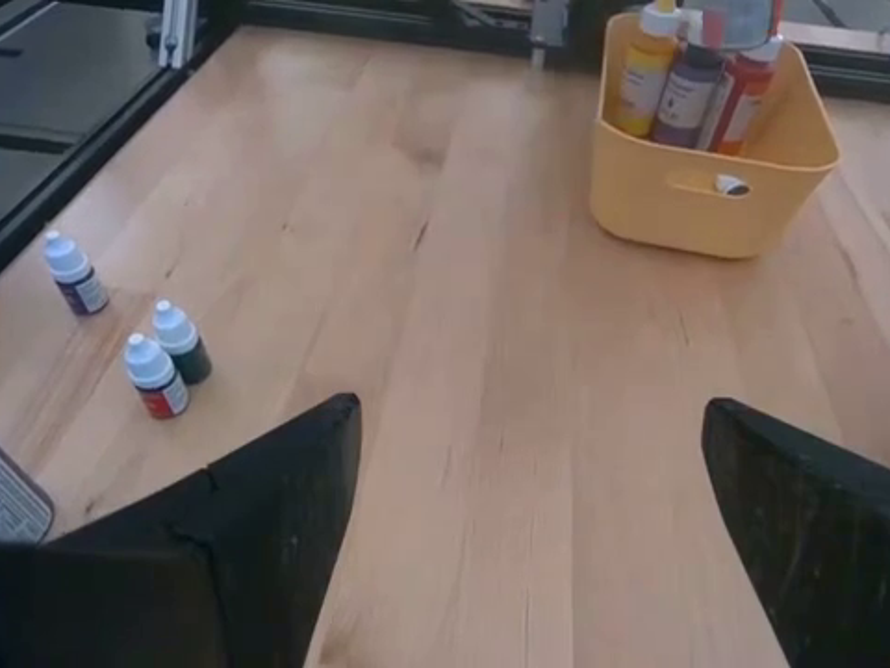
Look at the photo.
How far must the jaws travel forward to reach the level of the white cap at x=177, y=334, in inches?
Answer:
6.2
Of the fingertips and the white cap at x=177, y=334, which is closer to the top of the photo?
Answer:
the white cap at x=177, y=334
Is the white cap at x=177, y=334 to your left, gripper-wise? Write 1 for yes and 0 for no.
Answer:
1
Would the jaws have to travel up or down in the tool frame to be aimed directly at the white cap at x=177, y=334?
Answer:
down
